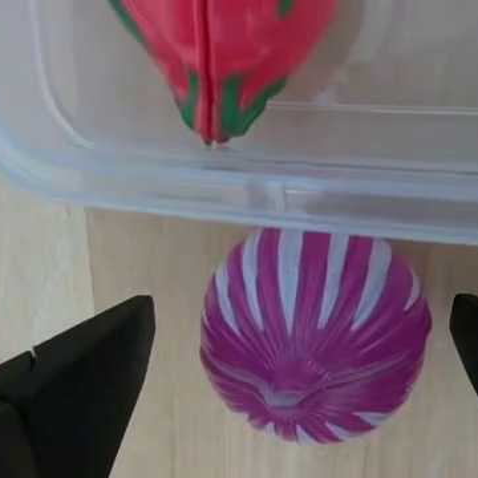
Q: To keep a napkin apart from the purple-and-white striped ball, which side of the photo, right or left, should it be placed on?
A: left
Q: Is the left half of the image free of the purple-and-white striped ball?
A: yes
